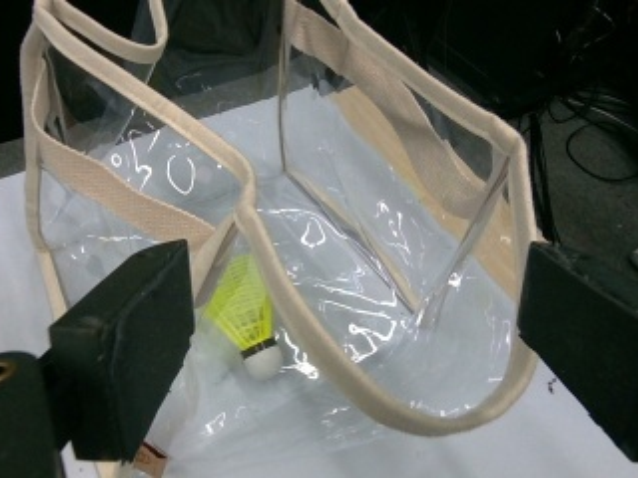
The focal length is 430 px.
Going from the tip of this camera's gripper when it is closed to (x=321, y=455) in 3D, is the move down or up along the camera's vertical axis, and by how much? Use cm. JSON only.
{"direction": "down", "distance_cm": 13.5}

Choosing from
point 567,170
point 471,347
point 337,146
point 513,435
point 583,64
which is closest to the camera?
point 513,435

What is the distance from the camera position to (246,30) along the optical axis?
0.988 ft

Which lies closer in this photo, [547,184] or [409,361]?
[409,361]

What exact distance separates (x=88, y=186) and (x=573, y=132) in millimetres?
1630

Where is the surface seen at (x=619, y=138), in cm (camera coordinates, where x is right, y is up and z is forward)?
(102.6, 34.4, 146.6)

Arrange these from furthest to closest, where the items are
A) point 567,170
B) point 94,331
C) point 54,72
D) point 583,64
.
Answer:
point 583,64 > point 567,170 > point 54,72 > point 94,331

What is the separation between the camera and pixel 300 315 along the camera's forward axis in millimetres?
125

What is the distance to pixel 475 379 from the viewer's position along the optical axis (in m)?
0.32

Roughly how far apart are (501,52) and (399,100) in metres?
1.41

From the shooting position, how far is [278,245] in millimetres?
373

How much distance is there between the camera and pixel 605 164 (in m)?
1.39

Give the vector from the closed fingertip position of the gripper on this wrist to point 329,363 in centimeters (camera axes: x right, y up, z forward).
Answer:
(-0.6, -2.7, 0.5)

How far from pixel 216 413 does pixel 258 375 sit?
37mm

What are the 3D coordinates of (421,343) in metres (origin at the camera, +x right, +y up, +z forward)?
(0.079, -0.080, 0.332)

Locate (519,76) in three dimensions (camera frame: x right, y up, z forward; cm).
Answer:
(66.7, 54.1, 143.2)

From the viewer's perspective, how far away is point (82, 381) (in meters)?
0.06

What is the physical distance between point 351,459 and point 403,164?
0.28 metres

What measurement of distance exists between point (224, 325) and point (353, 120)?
270mm

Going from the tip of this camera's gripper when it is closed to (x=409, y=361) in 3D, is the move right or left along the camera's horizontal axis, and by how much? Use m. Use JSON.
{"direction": "right", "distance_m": 0.058}

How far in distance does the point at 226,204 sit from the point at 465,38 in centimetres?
136.2

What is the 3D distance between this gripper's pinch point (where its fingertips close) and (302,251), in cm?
26.1

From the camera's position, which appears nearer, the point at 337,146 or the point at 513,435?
the point at 513,435

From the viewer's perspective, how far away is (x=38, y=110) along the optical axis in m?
0.22

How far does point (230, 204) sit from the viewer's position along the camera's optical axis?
0.39 m

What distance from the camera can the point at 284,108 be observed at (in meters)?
0.36
